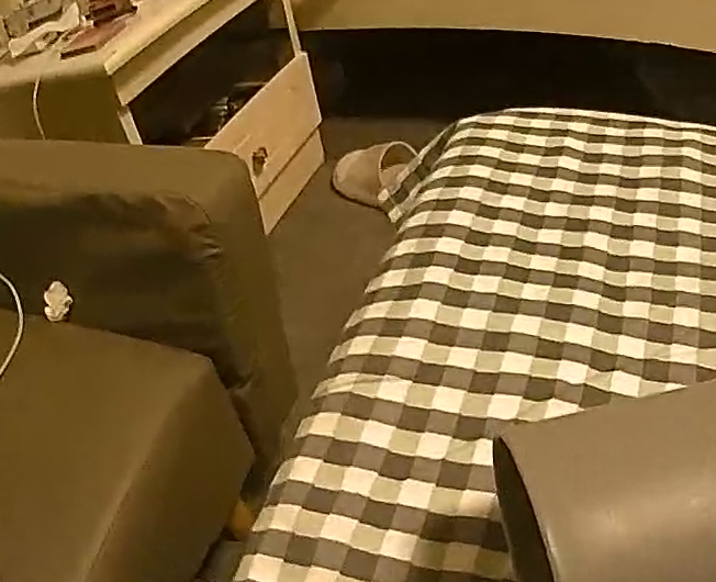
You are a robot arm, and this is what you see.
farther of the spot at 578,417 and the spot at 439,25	The spot at 439,25
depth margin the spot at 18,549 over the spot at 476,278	19.9 centimeters
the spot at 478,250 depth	28.5 centimeters
